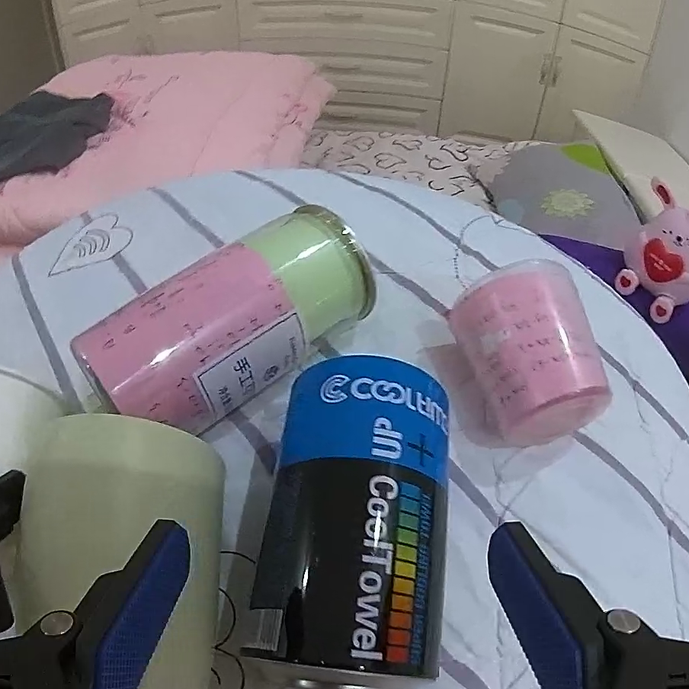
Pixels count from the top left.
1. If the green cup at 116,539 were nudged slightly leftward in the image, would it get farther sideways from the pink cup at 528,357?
yes
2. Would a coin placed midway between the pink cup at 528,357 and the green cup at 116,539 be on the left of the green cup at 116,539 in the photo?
no
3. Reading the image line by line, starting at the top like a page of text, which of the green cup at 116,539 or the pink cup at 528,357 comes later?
the green cup
